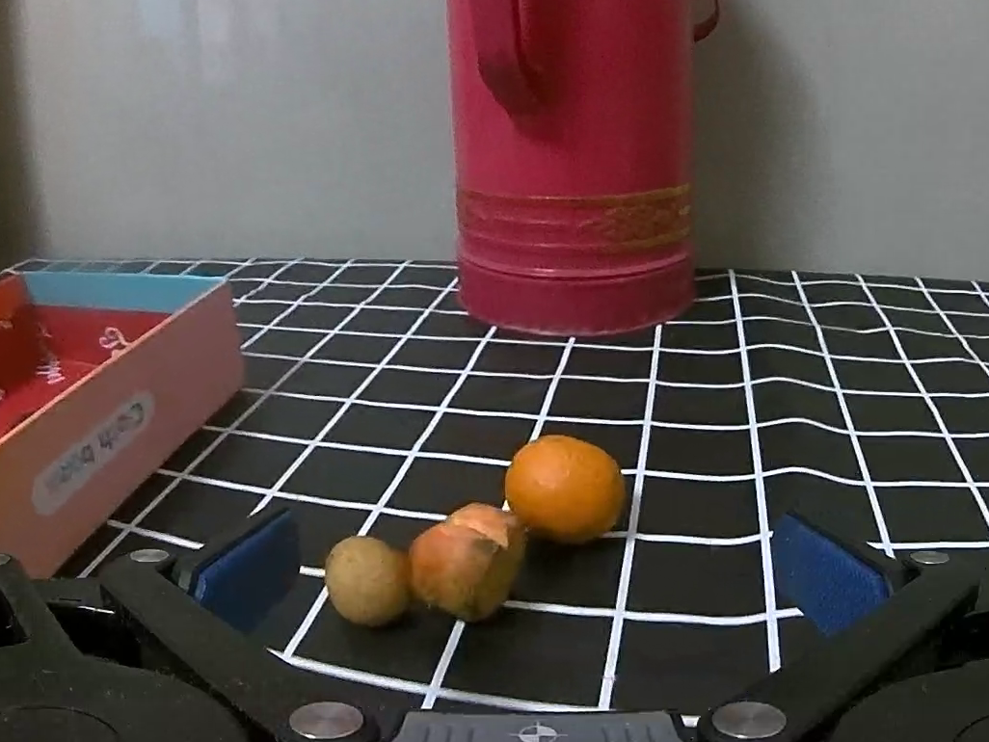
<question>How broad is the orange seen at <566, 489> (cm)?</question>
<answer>Looks like 3.9 cm.</answer>
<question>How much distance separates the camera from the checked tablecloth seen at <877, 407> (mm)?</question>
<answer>Somewhere near 315 mm.</answer>
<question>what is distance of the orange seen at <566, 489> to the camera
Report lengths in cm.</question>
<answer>It's roughly 22.3 cm from the lens.</answer>
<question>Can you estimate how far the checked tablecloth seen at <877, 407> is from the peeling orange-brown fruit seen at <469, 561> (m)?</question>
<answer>I'd say 0.221 m.</answer>
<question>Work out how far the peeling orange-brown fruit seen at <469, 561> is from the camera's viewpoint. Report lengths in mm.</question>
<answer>It's 193 mm away.</answer>
